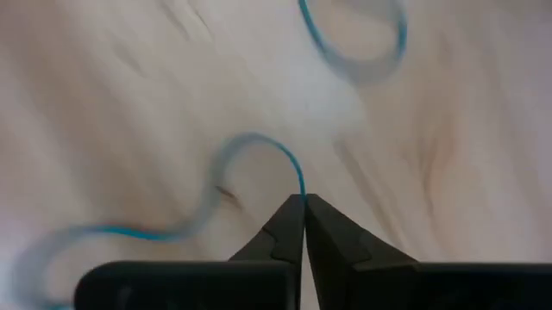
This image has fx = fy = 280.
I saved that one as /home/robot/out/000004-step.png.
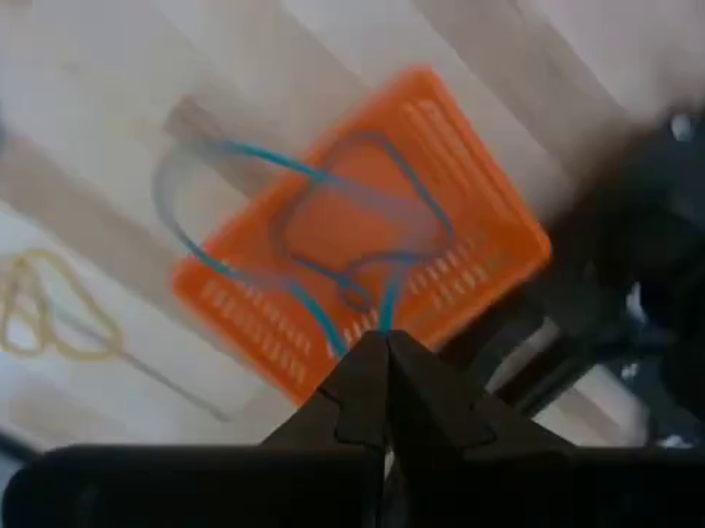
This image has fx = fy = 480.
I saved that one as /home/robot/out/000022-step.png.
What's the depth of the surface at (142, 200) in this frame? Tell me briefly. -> The camera depth at the surface at (142, 200) is 10 inches.
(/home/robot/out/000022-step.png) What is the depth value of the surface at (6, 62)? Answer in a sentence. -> The surface at (6, 62) appears at a camera distance of 9 inches.
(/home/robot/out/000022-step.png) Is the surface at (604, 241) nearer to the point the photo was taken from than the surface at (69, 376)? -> Yes.
